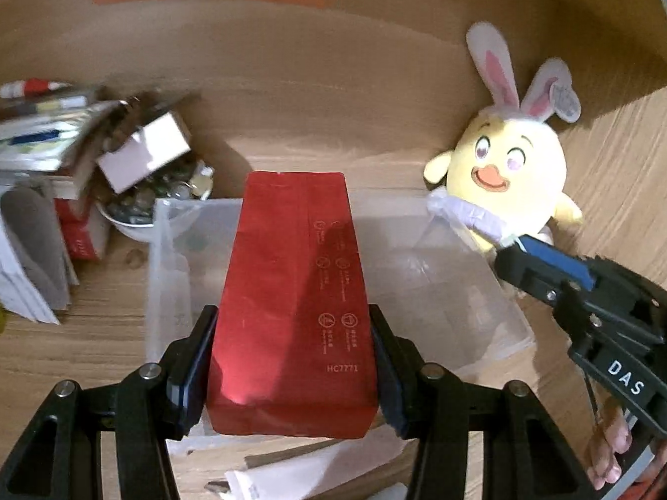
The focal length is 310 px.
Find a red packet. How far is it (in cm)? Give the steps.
Location: (292, 301)
Edge pixels: (220, 303), (368, 306)
Span in the image = √((368 − 220)² + (306 − 303)²) = 148 px
True span ≈ 5.3 cm
Distance from the camera = focal length × true span ÷ span in the image = 310 × 5.3 ÷ 148 = 11.1 cm
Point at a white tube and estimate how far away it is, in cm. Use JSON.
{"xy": [292, 480], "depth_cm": 13.9}
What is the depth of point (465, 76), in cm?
29.4
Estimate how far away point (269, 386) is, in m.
0.084
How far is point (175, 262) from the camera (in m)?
0.230
